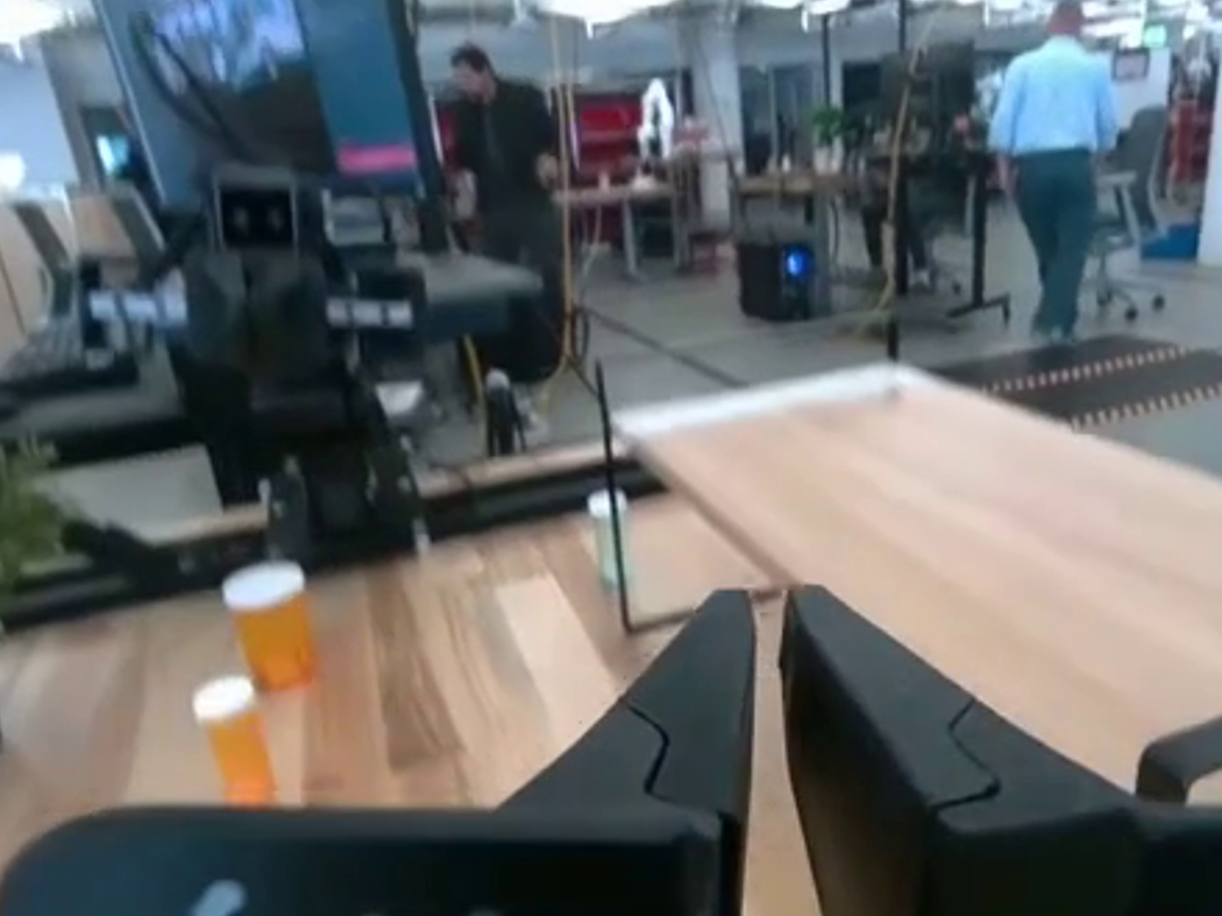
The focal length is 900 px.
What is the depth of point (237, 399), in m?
1.003
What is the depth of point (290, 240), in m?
0.548
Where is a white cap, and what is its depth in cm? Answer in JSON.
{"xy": [265, 583], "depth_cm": 54.1}
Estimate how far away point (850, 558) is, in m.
0.338
